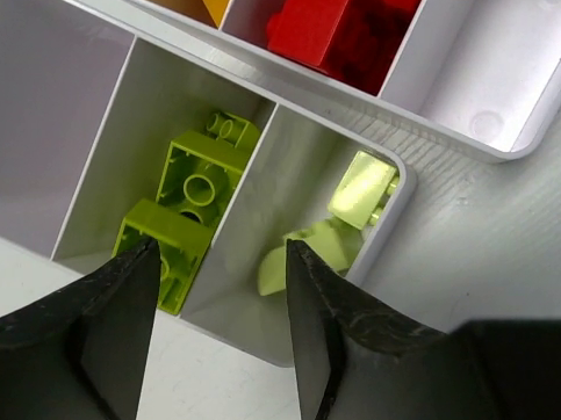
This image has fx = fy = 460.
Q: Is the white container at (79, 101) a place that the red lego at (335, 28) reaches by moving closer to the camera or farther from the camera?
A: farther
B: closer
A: A
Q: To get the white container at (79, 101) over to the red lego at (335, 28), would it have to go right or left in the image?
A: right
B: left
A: A
